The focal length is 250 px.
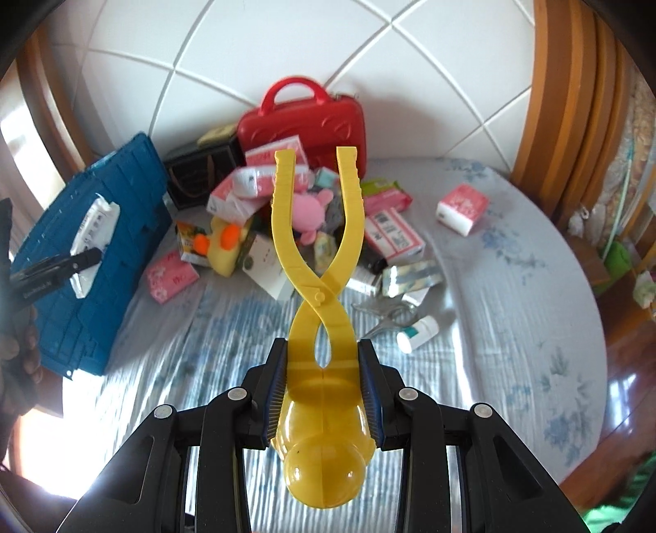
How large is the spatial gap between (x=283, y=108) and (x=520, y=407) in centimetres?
76.6

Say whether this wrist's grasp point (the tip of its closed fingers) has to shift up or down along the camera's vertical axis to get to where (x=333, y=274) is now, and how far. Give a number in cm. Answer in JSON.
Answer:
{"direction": "up", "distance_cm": 3.8}

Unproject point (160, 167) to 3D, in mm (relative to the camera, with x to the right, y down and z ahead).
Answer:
(-415, -279, 482)

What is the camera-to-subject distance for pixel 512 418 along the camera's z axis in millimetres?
268

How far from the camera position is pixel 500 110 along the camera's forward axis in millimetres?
470

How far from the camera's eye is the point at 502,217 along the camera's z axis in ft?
1.733

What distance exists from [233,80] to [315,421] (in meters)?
0.802

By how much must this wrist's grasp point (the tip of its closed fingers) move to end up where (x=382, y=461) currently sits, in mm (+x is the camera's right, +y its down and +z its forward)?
(75, 212, 140)

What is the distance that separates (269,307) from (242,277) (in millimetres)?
103

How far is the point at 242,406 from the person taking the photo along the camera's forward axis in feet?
0.226

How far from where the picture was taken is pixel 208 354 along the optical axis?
0.399 m

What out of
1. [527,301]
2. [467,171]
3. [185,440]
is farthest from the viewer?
[467,171]

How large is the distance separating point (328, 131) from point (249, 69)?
33.2cm

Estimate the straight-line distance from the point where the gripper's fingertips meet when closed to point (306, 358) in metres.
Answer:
0.022

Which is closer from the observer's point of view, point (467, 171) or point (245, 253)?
point (245, 253)

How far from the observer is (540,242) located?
0.475 m

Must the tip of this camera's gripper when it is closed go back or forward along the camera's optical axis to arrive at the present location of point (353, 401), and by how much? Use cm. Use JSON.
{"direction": "back", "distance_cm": 3.0}

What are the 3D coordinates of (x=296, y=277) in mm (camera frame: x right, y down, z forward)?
(-13, 0, 114)

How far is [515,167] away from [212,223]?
919mm

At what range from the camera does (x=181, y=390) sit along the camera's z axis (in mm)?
356

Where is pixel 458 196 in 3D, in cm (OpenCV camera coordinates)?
(30.2, -18.7, 49.6)

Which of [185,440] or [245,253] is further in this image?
[245,253]

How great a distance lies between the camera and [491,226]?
511 millimetres

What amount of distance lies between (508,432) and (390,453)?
300 millimetres

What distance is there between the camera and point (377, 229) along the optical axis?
467 mm

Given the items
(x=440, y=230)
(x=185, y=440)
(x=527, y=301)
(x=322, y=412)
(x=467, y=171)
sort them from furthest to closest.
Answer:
(x=467, y=171) → (x=440, y=230) → (x=527, y=301) → (x=322, y=412) → (x=185, y=440)

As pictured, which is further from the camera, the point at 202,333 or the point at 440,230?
the point at 440,230
